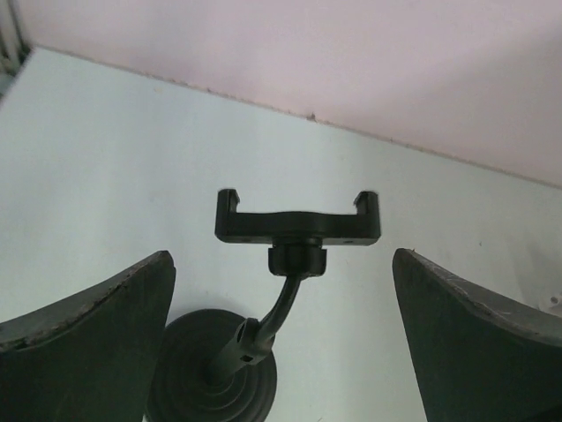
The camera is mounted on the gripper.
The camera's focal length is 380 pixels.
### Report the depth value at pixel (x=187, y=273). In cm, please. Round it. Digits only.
36

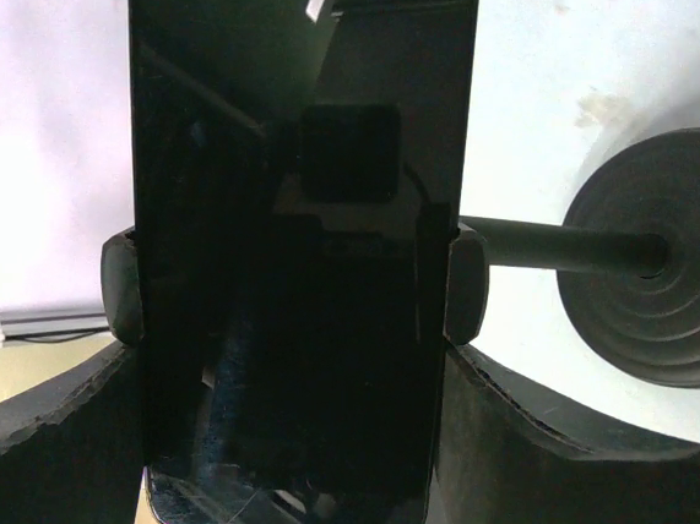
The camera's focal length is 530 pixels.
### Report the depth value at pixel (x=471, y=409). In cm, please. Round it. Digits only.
11

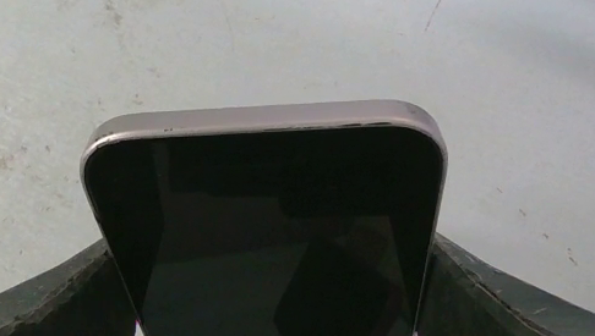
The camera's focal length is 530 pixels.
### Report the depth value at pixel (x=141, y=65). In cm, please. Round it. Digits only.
28

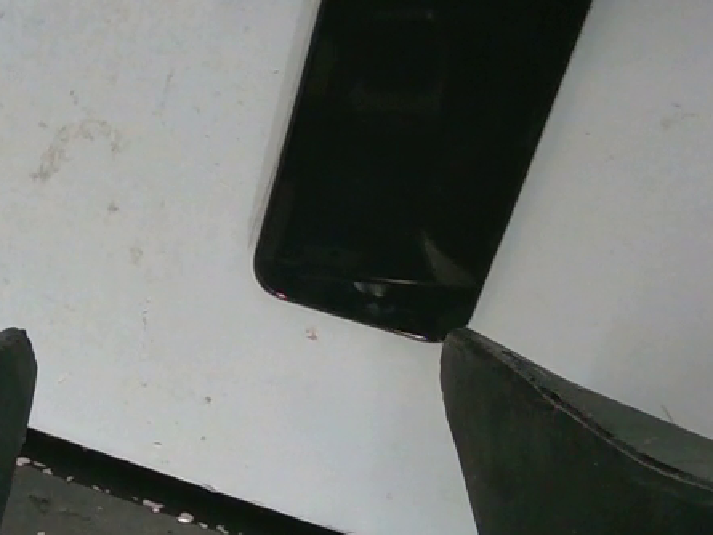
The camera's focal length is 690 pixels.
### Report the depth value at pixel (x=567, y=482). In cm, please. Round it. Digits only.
10

